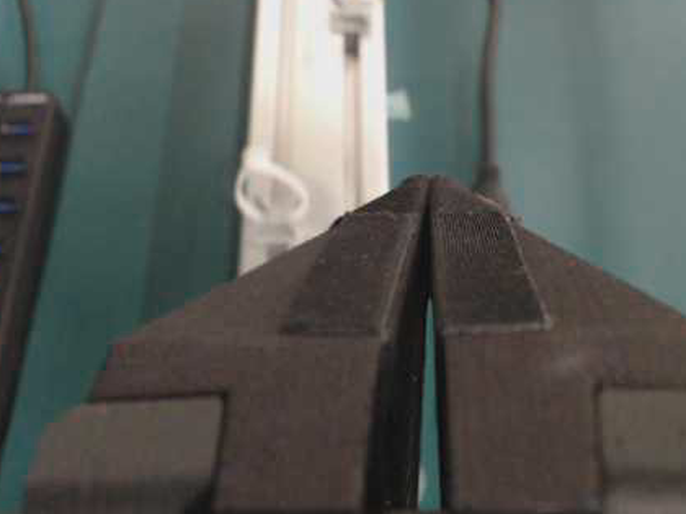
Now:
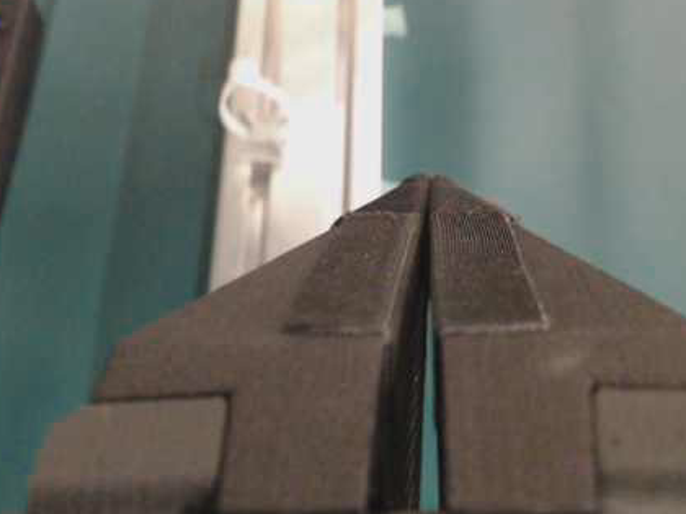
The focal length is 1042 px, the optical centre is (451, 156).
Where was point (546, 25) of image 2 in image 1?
[543, 102]
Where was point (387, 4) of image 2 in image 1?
[390, 89]
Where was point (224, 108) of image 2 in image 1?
[239, 194]
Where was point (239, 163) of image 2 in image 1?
[255, 246]
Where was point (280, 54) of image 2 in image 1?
[291, 143]
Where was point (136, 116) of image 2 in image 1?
[158, 209]
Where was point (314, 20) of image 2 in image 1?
[322, 109]
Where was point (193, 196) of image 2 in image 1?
[214, 281]
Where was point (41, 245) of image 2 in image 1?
[72, 335]
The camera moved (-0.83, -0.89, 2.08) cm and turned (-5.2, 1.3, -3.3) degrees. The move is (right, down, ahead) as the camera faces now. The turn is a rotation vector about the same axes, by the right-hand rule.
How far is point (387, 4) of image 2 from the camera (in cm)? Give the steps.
Same point in image 1: (390, 89)
Lens distortion: small
With the camera's turn undone = (390, 89) rotated by (5.2, -1.3, 3.3) degrees = (372, -11)
Disparity in x = 372 − 387 = -15 px
Pixels from centre = 372 − 451 = -79 px
Depth = (focal length × move right − pixels from centre × move ahead) ÷ disparity = (1042 × (-0.83) − (-79) × 2.08) ÷ (-15) = (-864.86 − (-164.32)) ÷ (-15) = -700.54 ÷ (-15) = 46.7 cm
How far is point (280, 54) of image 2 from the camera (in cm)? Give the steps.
Same point in image 1: (291, 143)
Lens distortion: small
With the camera's turn undone = (291, 143) rotated by (5.2, -1.3, 3.3) degrees = (269, 38)
Disparity in y = 38 − 54 = -16 px
Pixels from centre = 38 − 156 = -118 px
Depth = (focal length × move down − pixels from centre × move ahead) ÷ disparity = (1042 × (-0.89) − (-118) × 2.08) ÷ (-16) = (-927.38 − (-245.44)) ÷ (-16) = -681.94 ÷ (-16) = 42.6 cm
